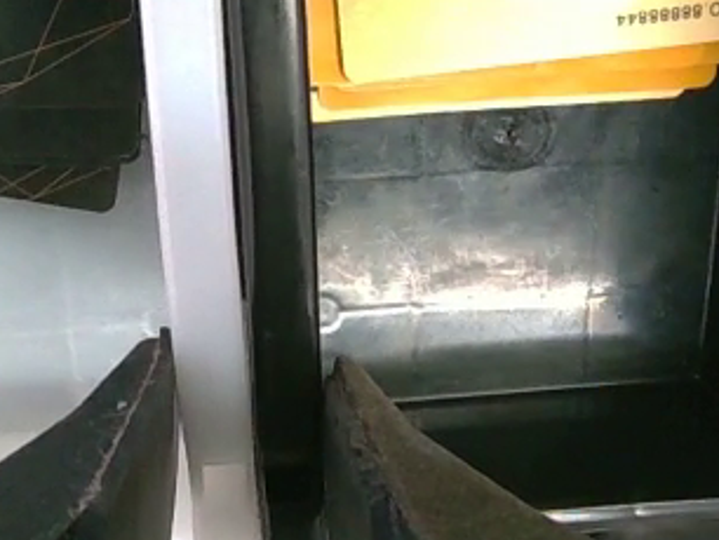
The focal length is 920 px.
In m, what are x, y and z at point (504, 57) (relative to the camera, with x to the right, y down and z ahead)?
(0.027, -0.041, 0.180)

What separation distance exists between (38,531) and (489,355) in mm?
157

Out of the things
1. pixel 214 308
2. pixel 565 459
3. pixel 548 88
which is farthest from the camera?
pixel 565 459

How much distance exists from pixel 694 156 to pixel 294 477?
12.3cm

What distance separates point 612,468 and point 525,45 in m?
0.093

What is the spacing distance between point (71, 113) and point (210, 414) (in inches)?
3.36

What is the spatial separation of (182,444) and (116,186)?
8.0 cm

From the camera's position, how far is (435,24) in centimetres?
17.5

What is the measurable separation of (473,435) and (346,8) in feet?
0.325

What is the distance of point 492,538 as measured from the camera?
0.076 metres

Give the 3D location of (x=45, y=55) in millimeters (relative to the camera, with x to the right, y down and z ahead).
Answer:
(-63, -43, 179)

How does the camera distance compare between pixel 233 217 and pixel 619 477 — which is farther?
pixel 619 477

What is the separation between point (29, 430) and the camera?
0.215 m

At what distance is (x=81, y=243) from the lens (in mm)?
197

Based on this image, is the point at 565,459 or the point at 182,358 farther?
the point at 565,459

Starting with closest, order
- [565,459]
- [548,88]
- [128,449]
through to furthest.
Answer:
[128,449]
[548,88]
[565,459]

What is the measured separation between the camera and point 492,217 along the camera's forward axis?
0.208 meters

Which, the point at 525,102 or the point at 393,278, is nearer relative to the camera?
the point at 525,102

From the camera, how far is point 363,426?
10.8 cm

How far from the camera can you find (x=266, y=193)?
122 mm

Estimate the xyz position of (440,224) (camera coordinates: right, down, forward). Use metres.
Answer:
(0.017, -0.010, 0.207)

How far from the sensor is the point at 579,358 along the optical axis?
0.733 feet

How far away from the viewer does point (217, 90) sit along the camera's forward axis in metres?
0.111
